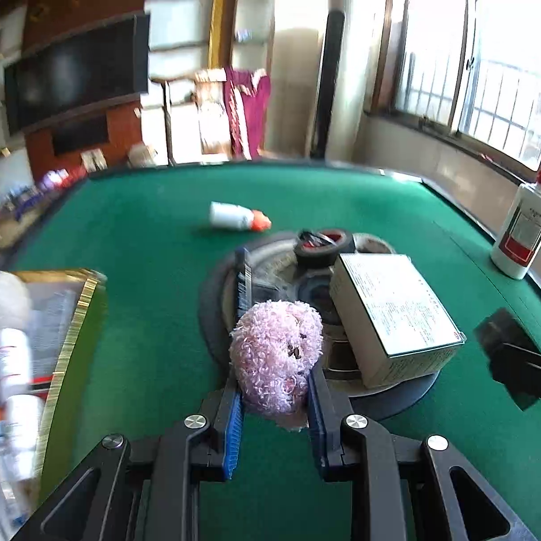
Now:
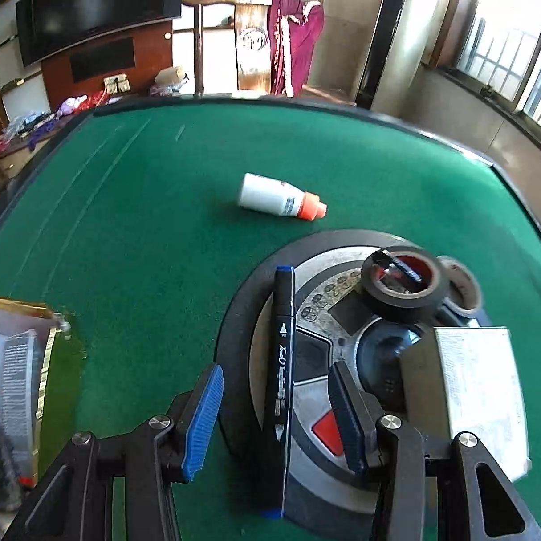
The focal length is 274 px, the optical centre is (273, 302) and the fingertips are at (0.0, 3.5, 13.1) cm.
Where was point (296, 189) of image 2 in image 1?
[247, 210]
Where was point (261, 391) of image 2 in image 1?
[231, 319]
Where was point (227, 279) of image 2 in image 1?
[203, 267]
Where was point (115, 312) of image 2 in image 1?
[125, 290]
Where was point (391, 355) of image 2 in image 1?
[324, 293]
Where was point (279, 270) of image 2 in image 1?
[236, 252]
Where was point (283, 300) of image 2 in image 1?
[240, 268]
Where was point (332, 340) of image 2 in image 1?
[279, 288]
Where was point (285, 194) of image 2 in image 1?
[240, 213]
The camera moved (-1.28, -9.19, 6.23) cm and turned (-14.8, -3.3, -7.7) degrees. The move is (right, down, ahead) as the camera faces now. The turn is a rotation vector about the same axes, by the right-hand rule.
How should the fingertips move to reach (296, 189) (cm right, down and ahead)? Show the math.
Match in image 1: (247, 210)
Lens distortion: small
With the camera's turn undone = (247, 210) rotated by (14.8, 3.3, 7.7) degrees = (280, 120)
Disparity in y = 120 - 189 = -69 px
Pixels from centre = 120 - 302 = -182 px
Depth = (focal length · move down - pixels from centre · move ahead) / disparity = (274 · (-9.19) - (-182) · 6.23) / (-69) = (-2518.06 - (-1133.86)) / (-69) = -1384.2 / (-69) = 20.1 cm
Right of the camera ≈ 1.8 cm
Down from the camera ≈ -8.8 cm
From the fingertips = (right, down, depth) - fingertips = (1.8, -8.8, 20.1) - (0.0, 3.5, 13.1) = (1.8, -12.3, 7.0) cm
If I closed now, would that point be between the fingertips? no
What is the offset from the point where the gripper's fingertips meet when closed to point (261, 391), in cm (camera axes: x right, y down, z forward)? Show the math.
Match in image 1: (231, 319)
Lens distortion: small
With the camera's turn undone = (231, 319) rotated by (14.8, 3.3, 7.7) degrees = (249, 243)
Disparity in y = 243 - 391 = -148 px
Pixels from centre = 243 - 302 = -59 px
Depth = (focal length · move down - pixels from centre · move ahead) / disparity = (274 · (-9.19) - (-59) · 6.23) / (-148) = (-2518.06 - (-367.57)) / (-148) = -2150.49 / (-148) = 14.5 cm
Right of the camera ≈ -0.7 cm
Down from the camera ≈ 4.9 cm
From the fingertips = (right, down, depth) - fingertips = (-0.7, 4.9, 14.5) - (0.0, 3.5, 13.1) = (-0.7, 1.4, 1.4) cm
If I closed now, would that point be between the fingertips? maybe
